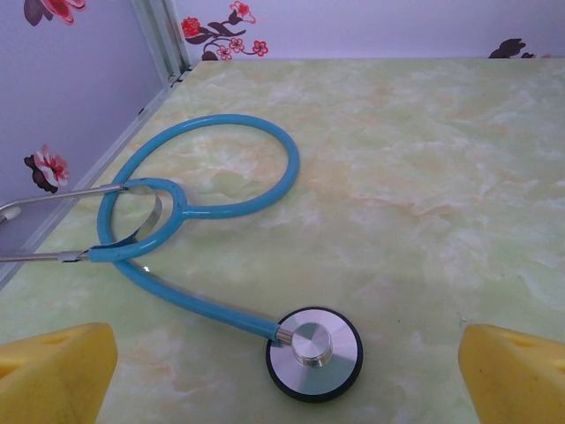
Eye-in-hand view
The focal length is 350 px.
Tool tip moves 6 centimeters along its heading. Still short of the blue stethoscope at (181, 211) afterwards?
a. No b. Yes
b.
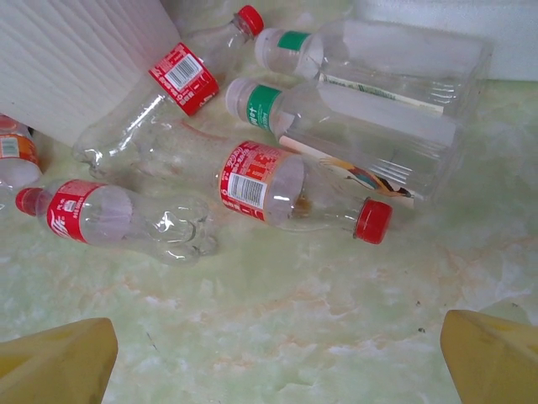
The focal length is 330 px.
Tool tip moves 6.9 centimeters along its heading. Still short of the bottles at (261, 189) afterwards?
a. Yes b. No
a.
